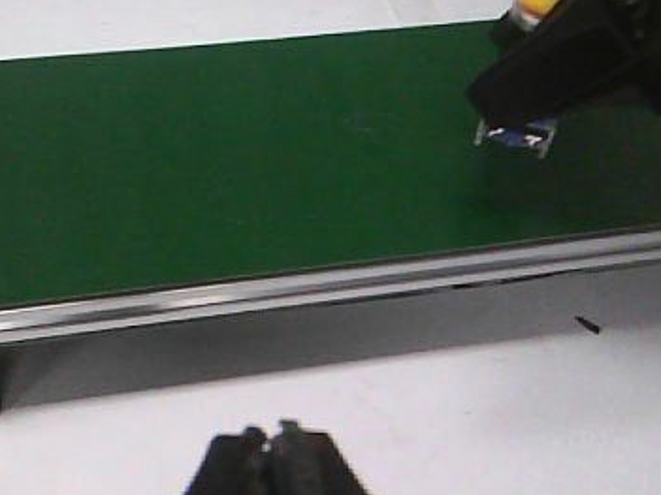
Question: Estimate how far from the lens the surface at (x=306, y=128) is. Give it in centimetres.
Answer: Approximately 42.5 centimetres

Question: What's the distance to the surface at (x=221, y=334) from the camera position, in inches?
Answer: Approximately 17.0 inches

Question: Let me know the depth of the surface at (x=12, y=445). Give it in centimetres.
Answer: Approximately 38.2 centimetres

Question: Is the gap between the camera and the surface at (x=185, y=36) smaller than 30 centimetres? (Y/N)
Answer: N

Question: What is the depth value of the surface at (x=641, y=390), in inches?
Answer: Approximately 17.1 inches

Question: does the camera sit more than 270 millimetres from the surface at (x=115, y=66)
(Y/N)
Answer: Y

